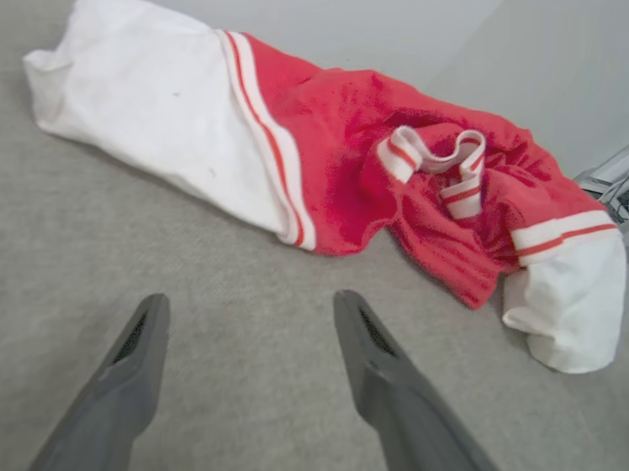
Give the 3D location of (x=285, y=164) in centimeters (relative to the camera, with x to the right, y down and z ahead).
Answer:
(-1.4, -3.3, 19.9)

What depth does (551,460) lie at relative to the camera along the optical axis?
20.7 cm

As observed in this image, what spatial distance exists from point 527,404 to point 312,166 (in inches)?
6.34

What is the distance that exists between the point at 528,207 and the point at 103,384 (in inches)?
9.64

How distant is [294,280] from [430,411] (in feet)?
0.38

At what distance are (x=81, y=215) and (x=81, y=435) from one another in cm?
10.9

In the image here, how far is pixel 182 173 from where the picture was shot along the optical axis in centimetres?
17.4

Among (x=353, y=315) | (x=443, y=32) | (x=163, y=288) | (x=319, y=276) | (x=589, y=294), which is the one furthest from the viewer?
(x=443, y=32)

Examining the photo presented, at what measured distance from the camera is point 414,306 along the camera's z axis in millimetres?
217

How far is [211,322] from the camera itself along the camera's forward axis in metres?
0.15

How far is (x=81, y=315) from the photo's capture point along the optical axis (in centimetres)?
12.7

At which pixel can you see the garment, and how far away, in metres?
(325, 154), 0.220 metres

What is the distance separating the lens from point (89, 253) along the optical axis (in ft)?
0.46

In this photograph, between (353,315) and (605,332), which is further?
(605,332)

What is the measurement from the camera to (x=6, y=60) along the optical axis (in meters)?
0.18

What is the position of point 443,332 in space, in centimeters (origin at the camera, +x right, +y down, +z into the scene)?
(6.4, 4.9, 21.7)

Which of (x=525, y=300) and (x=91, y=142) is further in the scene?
(x=525, y=300)

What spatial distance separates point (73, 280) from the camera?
13.2 cm
